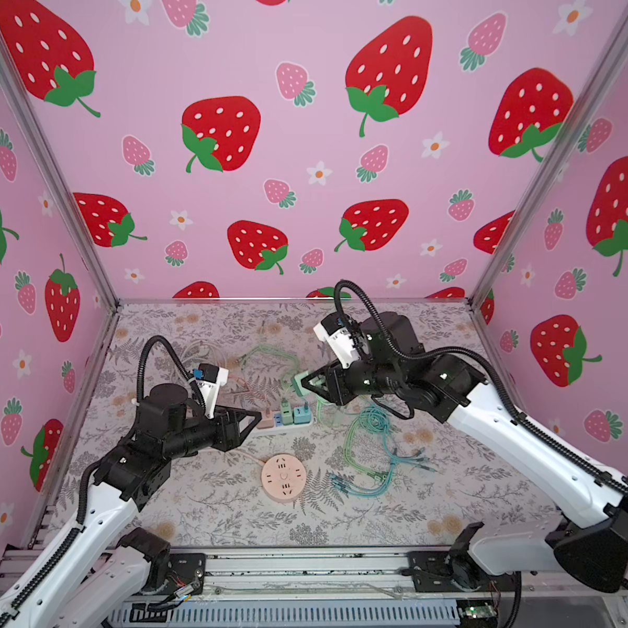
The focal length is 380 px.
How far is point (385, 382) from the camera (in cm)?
58.0
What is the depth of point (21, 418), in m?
0.834
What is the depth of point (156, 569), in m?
0.656
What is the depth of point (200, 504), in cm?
84.9
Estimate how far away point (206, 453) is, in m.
0.920
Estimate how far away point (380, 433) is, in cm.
94.1
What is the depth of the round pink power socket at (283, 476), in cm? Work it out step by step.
Physical span ~ 9.6 cm
Endpoints: (283, 454), (283, 499)
Span in the image = 499 - 454 = 45 px
Depth = focal length * physical span / span in the image = 380 * 9.6 / 45 = 81.1 cm
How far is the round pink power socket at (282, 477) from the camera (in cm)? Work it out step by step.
Physical span ~ 10.1 cm
Endpoints: (260, 477), (305, 477)
Span in the image = 305 - 260 = 45 px
Depth = focal length * physical span / span in the image = 380 * 10.1 / 45 = 85.3 cm
